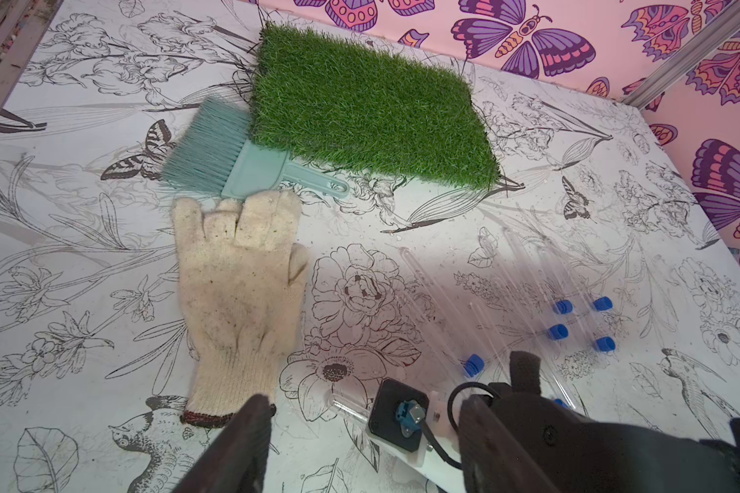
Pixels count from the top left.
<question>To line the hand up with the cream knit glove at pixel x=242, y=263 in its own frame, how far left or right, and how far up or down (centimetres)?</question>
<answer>left: 11.9 / down: 8.1</answer>
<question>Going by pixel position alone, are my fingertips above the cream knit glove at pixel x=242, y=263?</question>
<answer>no</answer>
